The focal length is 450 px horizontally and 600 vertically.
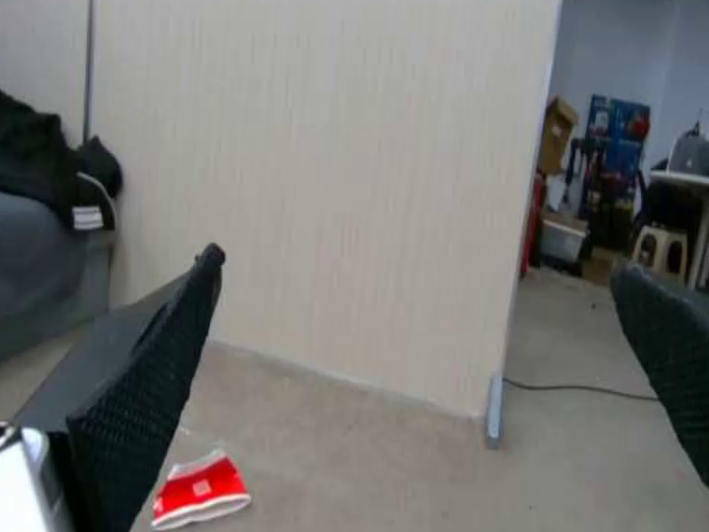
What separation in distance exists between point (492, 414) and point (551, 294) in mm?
1973

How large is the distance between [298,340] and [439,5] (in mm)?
787

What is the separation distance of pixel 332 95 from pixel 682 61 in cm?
623.3

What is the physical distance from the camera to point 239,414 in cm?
108.5

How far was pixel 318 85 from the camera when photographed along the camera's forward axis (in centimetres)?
126.2

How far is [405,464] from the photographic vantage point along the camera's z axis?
3.336 feet

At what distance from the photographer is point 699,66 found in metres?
5.56

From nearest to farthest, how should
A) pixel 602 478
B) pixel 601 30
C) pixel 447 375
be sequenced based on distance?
pixel 602 478 → pixel 447 375 → pixel 601 30

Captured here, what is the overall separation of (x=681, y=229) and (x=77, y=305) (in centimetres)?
446.1

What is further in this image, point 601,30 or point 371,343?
point 601,30

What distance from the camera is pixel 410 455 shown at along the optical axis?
1.05 metres

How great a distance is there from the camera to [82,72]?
140.0 cm

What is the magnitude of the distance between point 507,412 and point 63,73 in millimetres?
1503

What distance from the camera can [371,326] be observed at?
1308 millimetres

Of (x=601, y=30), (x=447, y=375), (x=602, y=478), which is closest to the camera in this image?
(x=602, y=478)

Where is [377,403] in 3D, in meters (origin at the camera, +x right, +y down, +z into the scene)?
(0.065, 0.281, 1.247)

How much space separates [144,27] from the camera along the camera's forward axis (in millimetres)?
1346

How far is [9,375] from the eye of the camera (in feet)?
3.57

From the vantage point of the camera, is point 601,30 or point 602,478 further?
point 601,30

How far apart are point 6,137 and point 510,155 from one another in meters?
1.34

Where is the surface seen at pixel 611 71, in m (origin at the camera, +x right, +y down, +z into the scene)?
(3.313, -1.880, 5.732)

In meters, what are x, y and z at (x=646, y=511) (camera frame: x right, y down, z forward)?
(0.666, 0.421, 0.992)

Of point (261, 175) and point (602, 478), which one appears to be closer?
point (602, 478)
